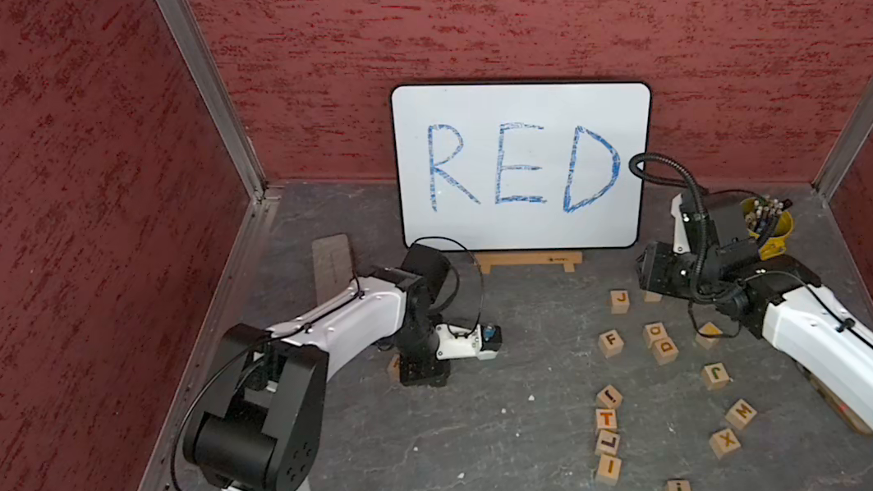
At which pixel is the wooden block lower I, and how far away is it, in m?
(610, 465), 0.843 m
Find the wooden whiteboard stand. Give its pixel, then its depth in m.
(487, 260), 1.046 m
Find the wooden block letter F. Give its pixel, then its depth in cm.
(612, 344), 96.7 cm
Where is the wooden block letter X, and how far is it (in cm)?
(722, 443), 86.7 cm
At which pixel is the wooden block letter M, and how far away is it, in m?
(742, 412), 0.899 m
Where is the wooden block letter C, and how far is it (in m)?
(714, 376), 0.932 m
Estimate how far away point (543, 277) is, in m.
1.084
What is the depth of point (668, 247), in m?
0.763
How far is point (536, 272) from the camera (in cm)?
109.7
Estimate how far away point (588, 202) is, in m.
1.026
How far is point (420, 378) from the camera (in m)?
0.824
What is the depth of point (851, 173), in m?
1.202
